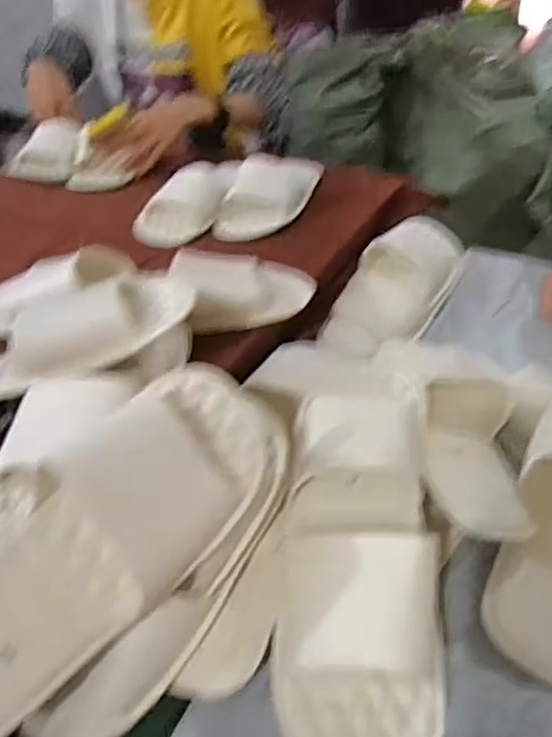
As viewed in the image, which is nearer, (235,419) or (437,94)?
(235,419)

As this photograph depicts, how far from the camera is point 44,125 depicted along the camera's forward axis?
107.6cm

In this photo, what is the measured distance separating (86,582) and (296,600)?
0.452 feet

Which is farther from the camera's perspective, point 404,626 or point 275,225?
point 275,225

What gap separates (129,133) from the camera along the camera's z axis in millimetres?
990

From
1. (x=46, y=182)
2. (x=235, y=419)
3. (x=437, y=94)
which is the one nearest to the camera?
(x=235, y=419)

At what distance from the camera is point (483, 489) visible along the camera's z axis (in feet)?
1.740

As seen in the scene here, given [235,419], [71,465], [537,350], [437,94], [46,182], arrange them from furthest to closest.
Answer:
[437,94] > [46,182] > [537,350] > [235,419] > [71,465]

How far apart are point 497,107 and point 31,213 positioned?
68.49 inches

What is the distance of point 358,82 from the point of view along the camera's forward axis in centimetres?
232.6

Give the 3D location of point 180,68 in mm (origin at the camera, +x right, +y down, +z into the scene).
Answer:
(-181, -569, 1213)

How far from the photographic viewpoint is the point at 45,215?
92.9cm

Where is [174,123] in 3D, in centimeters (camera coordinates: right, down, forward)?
(-16.2, -39.3, 103.2)

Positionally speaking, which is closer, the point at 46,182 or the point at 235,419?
the point at 235,419

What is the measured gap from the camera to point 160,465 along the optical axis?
42.5 centimetres

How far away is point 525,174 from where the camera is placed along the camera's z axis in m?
1.954

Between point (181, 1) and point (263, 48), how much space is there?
0.543 ft

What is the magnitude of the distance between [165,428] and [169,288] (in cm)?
16.2

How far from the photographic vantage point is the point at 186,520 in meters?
0.428

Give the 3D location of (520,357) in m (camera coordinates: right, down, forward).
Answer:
(0.293, -0.013, 0.756)

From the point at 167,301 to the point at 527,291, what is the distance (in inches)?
21.96

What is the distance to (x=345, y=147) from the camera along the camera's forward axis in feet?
7.714

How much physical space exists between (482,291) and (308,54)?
174.9 cm
